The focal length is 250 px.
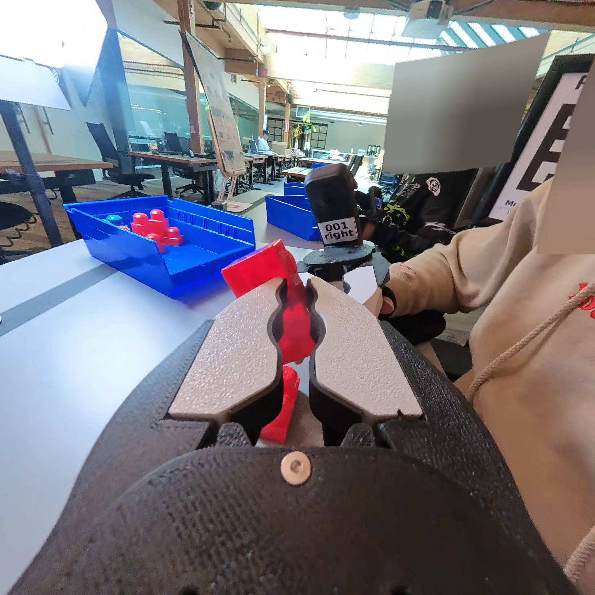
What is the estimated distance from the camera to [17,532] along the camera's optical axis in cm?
16.4

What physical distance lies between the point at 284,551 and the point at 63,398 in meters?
0.315

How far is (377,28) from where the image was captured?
456.8cm

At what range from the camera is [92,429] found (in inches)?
8.84

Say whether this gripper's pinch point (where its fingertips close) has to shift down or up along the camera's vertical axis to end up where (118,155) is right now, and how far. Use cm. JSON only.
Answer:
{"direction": "up", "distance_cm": 176.5}

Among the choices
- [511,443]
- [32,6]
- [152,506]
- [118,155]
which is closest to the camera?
[152,506]

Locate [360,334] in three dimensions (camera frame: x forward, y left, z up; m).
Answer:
(0.089, -0.023, -0.013)

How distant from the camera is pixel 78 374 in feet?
0.894

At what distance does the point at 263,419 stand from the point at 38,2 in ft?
2.278

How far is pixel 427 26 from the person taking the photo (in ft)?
11.285

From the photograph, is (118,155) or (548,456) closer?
(548,456)

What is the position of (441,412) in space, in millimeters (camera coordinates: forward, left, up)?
(64, -37, -30)

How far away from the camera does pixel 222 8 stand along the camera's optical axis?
437.3 centimetres

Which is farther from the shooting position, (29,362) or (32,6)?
(32,6)

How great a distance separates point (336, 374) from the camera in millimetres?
74

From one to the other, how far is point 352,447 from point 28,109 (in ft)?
19.864

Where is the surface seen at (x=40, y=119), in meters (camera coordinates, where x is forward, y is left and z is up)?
(3.863, 3.973, 2.750)

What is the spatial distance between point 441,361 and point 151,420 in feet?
1.672

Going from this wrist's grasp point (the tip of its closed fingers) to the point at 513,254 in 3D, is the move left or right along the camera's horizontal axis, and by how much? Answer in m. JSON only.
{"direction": "right", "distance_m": 0.269}

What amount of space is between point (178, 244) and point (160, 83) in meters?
6.215

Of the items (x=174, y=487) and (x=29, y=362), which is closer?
(x=174, y=487)

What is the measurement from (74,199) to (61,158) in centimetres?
29.2

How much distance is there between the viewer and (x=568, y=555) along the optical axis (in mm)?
166

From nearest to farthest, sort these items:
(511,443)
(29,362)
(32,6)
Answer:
(511,443) < (29,362) < (32,6)

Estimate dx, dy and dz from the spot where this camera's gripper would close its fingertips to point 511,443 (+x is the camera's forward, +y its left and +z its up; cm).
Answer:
(7.5, -18.8, -13.7)

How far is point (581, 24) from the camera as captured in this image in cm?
329.1

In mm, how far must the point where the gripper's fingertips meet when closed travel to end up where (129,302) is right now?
365
